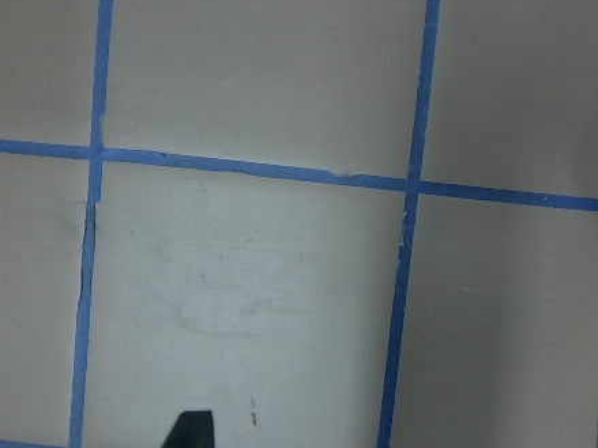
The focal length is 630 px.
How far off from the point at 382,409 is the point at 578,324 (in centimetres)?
16.6

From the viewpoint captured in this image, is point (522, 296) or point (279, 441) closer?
point (522, 296)

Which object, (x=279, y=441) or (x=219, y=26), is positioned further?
(x=279, y=441)

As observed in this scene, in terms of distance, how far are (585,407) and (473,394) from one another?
3.49 inches

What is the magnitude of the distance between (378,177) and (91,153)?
0.707ft

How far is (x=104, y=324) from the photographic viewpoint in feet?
1.652

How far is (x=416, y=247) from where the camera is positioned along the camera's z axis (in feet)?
1.563

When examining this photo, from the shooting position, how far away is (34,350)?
51.1 centimetres

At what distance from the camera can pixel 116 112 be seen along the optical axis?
0.481m

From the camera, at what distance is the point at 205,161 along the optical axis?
18.92 inches

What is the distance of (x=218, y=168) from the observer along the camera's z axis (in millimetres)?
481

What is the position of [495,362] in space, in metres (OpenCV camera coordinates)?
(0.152, 0.108, 0.483)

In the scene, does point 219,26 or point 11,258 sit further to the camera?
point 11,258

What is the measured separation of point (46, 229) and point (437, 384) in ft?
1.057

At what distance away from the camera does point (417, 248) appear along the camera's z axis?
47.6 cm

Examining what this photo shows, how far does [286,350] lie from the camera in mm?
495

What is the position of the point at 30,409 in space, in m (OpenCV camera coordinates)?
(-0.208, 0.144, 0.517)

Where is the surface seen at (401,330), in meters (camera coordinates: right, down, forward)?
(0.079, 0.082, 0.486)

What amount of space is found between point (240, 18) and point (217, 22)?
0.017 meters

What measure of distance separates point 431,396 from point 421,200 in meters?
0.154

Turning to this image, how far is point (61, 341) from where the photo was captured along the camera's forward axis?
50.8 centimetres
